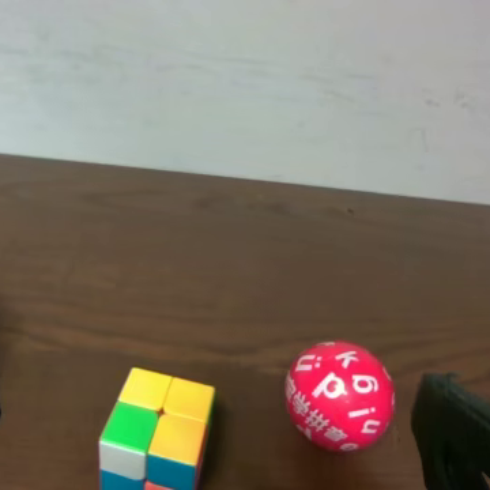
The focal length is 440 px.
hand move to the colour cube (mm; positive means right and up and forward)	(-21, -104, 86)
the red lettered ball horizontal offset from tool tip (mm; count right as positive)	77
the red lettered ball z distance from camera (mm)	241
